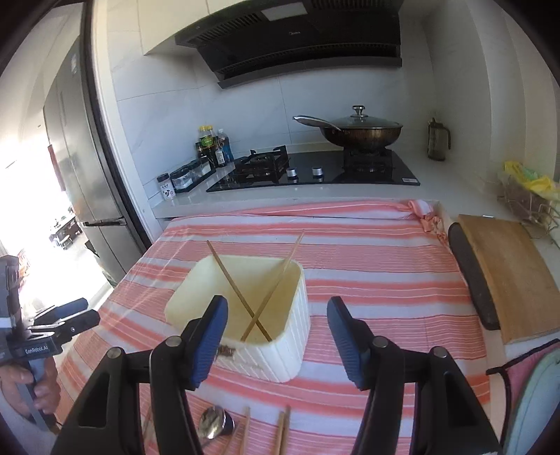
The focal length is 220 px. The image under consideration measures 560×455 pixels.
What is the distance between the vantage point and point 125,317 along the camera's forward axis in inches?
15.38

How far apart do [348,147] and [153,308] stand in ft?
2.477

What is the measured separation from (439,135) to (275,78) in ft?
2.716

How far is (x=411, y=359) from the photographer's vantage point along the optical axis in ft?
0.212

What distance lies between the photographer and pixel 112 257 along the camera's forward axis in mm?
1161

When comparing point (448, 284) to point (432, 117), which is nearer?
point (448, 284)

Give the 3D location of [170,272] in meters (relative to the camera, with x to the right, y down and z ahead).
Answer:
(-0.275, 0.078, 0.507)

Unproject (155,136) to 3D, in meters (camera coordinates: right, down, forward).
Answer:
(-0.539, -0.474, 0.769)

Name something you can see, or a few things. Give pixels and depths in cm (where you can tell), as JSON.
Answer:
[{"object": "fridge", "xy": [75, 158]}, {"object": "cream ribbed rectangular plastic holder", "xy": [280, 347], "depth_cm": 19.5}, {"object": "wooden cutting board", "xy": [508, 277]}, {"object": "red-and-white striped cloth", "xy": [368, 266], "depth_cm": 40.1}]

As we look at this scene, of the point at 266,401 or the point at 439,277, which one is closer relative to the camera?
the point at 266,401

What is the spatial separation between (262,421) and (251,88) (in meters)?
1.264

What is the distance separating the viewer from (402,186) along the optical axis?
0.546 metres

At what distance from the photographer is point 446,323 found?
0.247m

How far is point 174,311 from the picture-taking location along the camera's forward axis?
0.808 ft

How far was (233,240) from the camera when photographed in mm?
567

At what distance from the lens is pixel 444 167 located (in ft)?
2.104

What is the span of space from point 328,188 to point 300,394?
0.537m

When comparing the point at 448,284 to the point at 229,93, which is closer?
the point at 448,284
